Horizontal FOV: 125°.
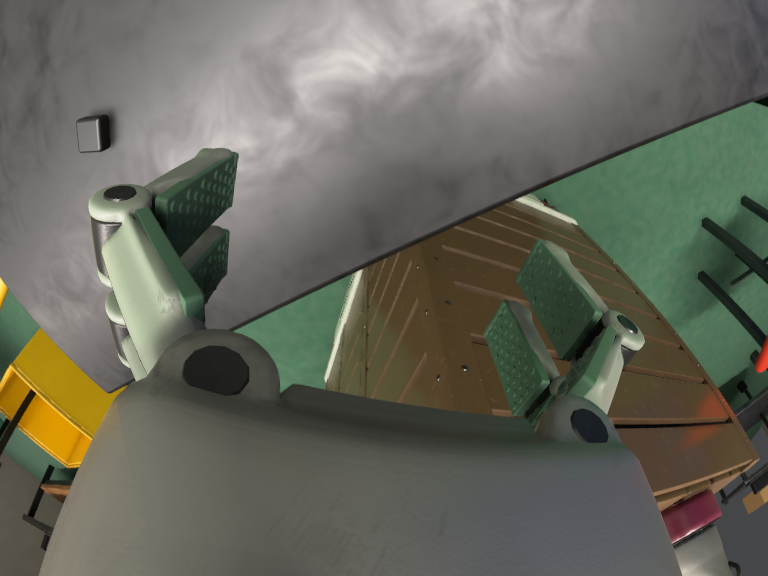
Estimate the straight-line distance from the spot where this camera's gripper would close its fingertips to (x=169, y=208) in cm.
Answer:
7.6

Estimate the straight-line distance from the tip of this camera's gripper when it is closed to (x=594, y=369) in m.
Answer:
0.085

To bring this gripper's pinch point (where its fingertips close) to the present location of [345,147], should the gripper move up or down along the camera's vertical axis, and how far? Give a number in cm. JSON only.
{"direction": "up", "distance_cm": 10.2}

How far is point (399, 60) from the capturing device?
0.753 ft

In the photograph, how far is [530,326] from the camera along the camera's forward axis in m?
0.128

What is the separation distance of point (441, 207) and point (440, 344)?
0.398 ft

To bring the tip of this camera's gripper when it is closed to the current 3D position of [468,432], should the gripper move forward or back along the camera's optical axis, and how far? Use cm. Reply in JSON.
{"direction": "back", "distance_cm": 8.4}

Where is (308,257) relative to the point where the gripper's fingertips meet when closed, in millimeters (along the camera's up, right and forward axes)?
(16, -70, 200)

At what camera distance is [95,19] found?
0.567ft

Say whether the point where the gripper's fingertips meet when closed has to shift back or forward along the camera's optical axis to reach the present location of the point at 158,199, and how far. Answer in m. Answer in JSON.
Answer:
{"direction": "back", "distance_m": 0.061}

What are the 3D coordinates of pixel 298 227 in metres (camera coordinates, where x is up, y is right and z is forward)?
(0.055, -0.078, 0.310)

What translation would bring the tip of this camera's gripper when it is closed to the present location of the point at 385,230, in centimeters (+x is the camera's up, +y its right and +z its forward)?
(3.9, 0.4, 18.6)

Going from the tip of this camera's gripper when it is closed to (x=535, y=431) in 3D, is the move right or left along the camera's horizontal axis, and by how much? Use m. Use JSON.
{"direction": "right", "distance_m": 0.027}

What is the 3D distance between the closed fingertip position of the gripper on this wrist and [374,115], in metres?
0.177

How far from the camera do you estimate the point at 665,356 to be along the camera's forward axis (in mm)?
377

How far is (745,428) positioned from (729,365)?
6.744 feet

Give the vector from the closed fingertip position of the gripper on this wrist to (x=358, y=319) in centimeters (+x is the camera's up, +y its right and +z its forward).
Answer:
(-7.9, -5.2, 60.9)

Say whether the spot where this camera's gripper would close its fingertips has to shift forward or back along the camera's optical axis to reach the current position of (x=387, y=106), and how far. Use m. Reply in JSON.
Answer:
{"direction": "forward", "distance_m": 0.122}

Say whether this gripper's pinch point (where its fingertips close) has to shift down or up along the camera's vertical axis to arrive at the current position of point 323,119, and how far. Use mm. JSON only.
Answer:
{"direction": "up", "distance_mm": 122}

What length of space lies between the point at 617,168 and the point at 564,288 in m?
1.074
